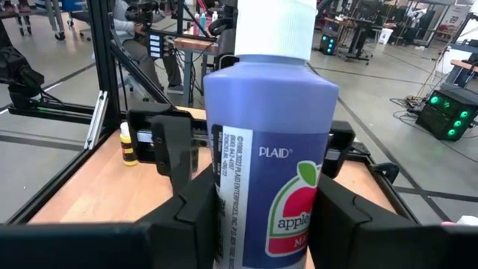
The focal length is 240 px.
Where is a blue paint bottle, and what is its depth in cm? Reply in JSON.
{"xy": [271, 100], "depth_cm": 7.0}
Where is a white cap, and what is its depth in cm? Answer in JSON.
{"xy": [276, 22], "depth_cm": 7.4}
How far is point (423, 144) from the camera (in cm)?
273.0
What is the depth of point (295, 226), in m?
0.080
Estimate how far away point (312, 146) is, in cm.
7.6
